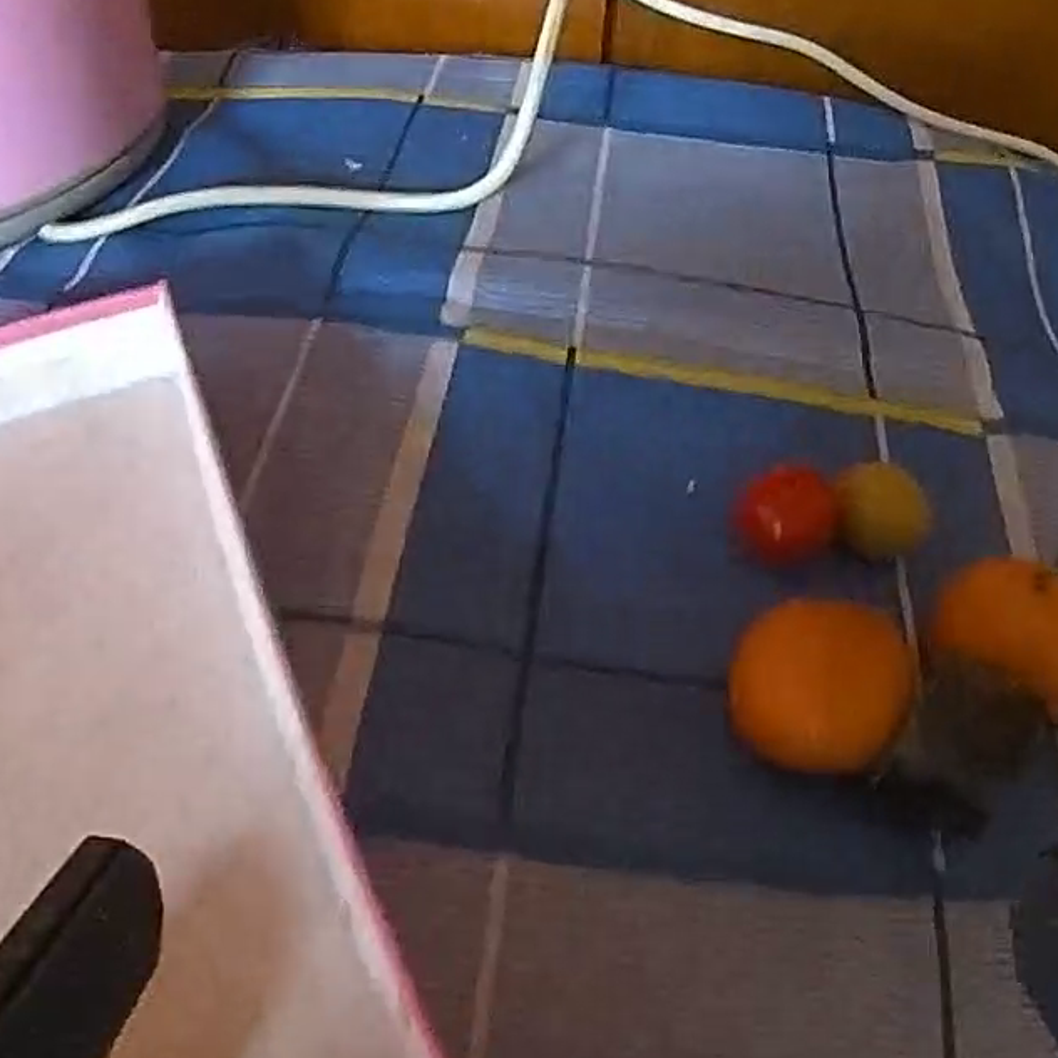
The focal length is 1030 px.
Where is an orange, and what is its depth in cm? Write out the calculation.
Position in the image: (821, 678)
Edges: (729, 676), (910, 697)
Span in pixels = sqrt((910 - 729)^2 + (697 - 676)^2) = 182 px
Actual span ≈ 3.8 cm
Distance = focal length * actual span / span in pixels = 1030 * 3.8 / 182 = 21.5 cm
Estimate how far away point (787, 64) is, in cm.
44.0
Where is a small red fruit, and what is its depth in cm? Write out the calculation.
Position in the image: (782, 513)
Edges: (734, 514), (836, 514)
Span in pixels = 836 - 734 = 102 px
Actual span ≈ 2.6 cm
Distance = focal length * actual span / span in pixels = 1030 * 2.6 / 102 = 26.3 cm
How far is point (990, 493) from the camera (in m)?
0.291
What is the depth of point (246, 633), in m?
0.225
